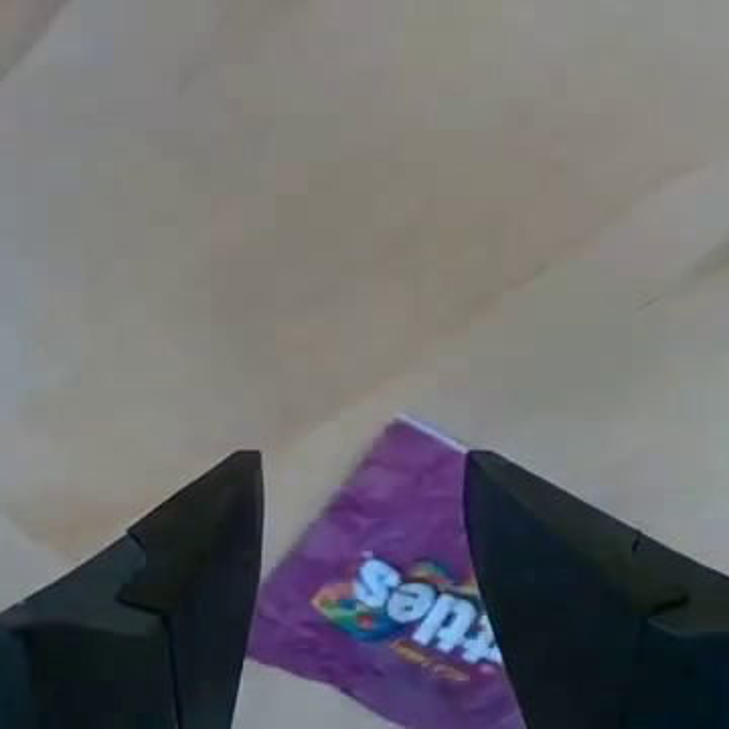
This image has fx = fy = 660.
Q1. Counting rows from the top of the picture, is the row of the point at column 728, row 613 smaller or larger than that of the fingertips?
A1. larger

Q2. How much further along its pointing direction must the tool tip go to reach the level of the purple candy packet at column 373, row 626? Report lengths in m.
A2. 0.025 m

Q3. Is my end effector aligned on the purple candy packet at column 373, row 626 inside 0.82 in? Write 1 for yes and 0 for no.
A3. 0

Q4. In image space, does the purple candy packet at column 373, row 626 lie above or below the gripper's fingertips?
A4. below

